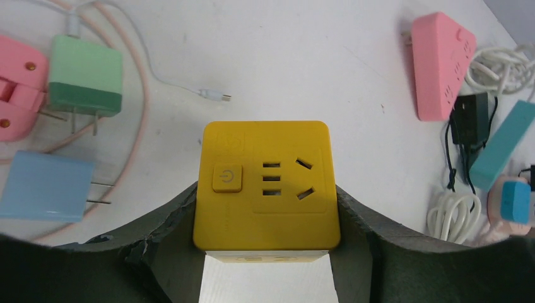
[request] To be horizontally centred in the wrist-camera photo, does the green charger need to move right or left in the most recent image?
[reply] Right
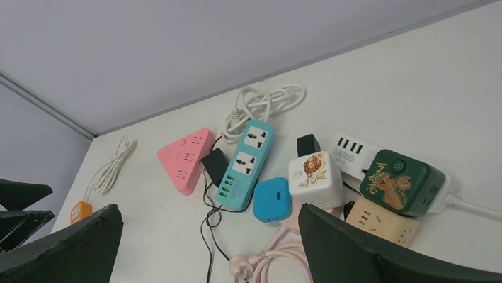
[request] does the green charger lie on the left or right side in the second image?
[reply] Right
